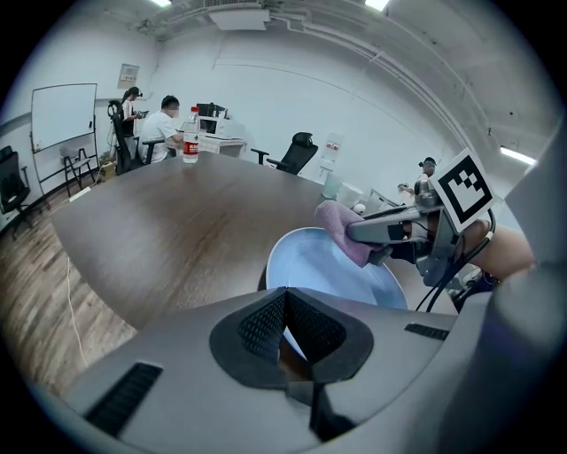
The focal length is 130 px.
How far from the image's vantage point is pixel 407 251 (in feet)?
0.520

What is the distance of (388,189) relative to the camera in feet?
8.004

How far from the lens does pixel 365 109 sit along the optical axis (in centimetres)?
182.2

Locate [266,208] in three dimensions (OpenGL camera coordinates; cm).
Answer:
(-4.6, 4.1, -35.1)

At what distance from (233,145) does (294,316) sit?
249.0 cm

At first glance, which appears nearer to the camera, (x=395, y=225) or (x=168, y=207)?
(x=395, y=225)

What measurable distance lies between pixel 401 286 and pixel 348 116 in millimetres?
2878

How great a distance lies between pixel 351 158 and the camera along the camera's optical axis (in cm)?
227.8

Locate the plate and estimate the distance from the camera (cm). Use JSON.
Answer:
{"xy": [323, 267], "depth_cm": 23.5}

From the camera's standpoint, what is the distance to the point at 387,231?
5.50 inches

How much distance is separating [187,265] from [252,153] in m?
2.743

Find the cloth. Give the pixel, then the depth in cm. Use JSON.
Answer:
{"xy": [343, 230], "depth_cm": 19.6}

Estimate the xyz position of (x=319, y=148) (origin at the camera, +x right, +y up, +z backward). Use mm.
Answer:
(667, 1418, -2275)

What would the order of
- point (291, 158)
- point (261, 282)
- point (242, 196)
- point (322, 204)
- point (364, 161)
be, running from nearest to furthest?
point (261, 282) → point (322, 204) → point (242, 196) → point (291, 158) → point (364, 161)

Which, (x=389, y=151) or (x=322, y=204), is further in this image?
(x=389, y=151)

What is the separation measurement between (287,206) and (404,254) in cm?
30.9

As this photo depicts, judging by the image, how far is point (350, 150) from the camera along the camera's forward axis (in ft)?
7.271

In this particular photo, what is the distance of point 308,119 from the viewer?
205.3cm

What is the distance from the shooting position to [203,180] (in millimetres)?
382
